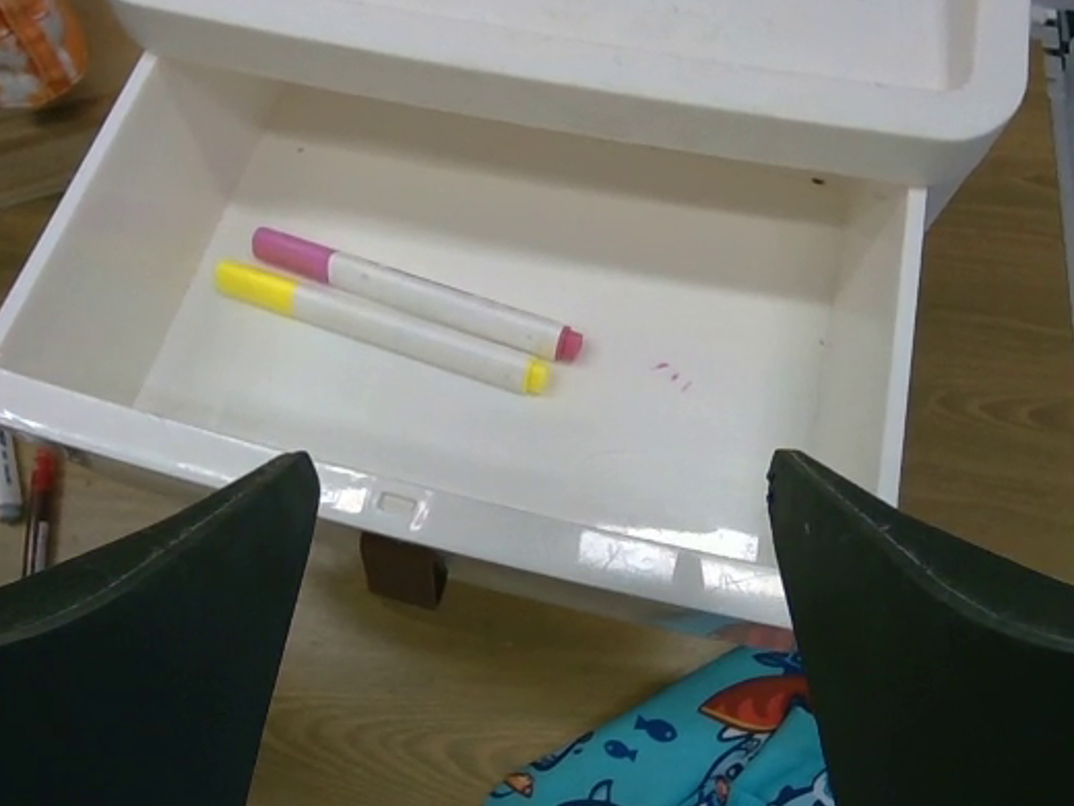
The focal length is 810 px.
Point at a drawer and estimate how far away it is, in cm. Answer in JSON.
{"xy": [738, 296], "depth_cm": 29.3}
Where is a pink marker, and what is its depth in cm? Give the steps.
Pixel: (426, 298)
Edges: (252, 240), (581, 350)
Size in pixels = √((581 − 252)² + (350 − 240)²) = 347 px
Physical size ≈ 12.4 cm
Distance from the camera = focal length × physical size / size in pixels = 810 × 12.4 / 347 = 28.9 cm
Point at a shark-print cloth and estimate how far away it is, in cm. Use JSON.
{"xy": [711, 771], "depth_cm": 35.5}
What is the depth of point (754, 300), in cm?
29.2
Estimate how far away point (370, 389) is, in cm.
27.5
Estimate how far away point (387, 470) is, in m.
0.262
